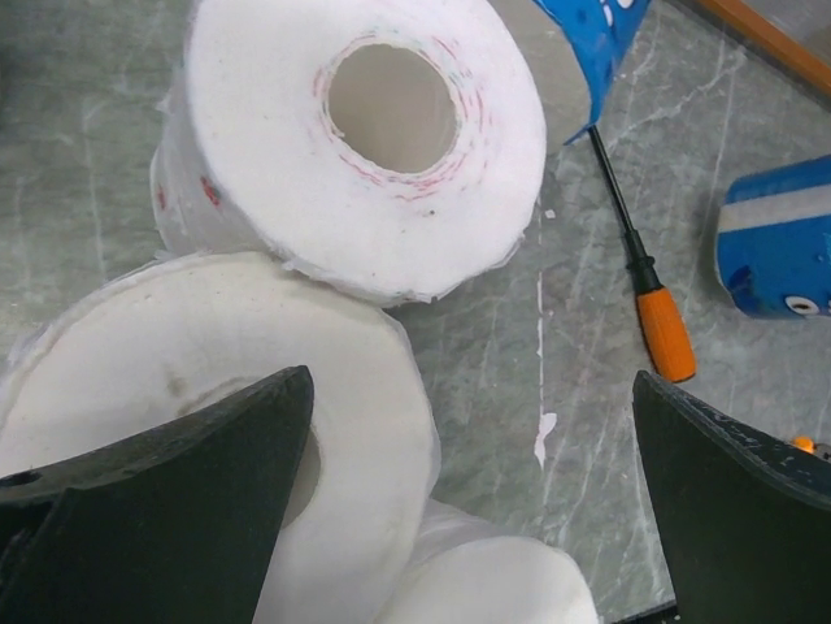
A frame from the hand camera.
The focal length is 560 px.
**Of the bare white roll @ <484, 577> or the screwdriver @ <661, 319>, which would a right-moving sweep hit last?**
The screwdriver.

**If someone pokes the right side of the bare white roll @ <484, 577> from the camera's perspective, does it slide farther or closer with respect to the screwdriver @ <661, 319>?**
Farther.

